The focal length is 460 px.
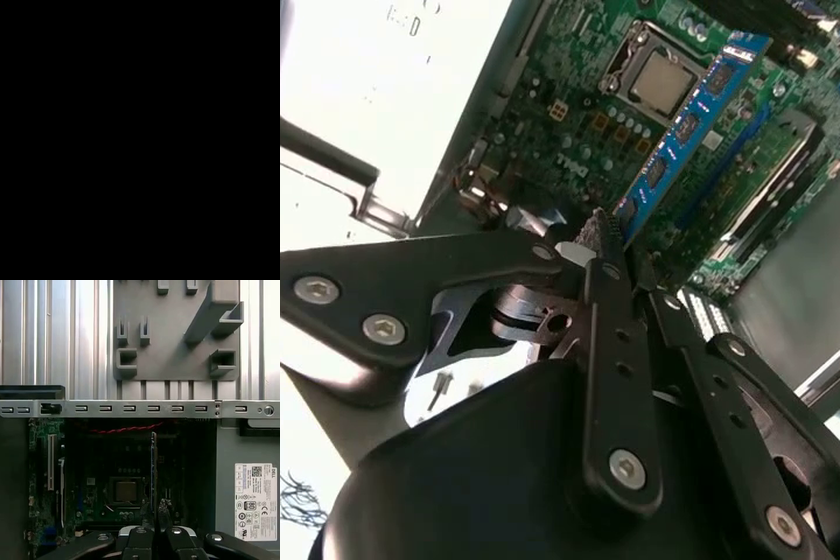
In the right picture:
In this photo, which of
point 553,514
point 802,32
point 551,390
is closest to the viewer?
point 553,514

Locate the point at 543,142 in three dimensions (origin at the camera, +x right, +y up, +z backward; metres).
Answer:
(-0.012, 0.103, -0.347)

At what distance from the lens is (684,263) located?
13.05 inches

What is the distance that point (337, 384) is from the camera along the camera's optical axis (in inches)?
2.88

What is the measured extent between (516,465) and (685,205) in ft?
1.078

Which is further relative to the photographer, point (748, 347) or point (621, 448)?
point (748, 347)

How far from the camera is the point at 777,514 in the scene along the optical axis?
0.223 ft

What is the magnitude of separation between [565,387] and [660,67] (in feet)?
0.941

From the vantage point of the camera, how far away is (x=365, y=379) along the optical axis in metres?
0.071

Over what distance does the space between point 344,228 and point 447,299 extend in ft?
0.492

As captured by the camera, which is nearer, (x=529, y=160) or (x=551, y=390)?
(x=551, y=390)

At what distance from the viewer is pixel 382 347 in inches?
2.87

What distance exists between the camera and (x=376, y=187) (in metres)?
0.220

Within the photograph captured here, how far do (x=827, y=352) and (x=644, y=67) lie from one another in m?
0.224

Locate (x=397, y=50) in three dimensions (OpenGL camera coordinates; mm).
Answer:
(-66, 94, -190)

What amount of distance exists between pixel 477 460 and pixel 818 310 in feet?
1.016

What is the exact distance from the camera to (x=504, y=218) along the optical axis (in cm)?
30.3

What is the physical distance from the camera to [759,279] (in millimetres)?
386

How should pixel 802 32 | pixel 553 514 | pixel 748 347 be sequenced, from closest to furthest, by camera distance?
1. pixel 553 514
2. pixel 748 347
3. pixel 802 32

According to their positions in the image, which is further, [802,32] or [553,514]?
[802,32]

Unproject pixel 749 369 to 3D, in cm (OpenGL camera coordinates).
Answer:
(4.7, -2.2, -11.3)

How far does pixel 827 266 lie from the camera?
0.319 meters

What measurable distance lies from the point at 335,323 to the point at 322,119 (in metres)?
0.168
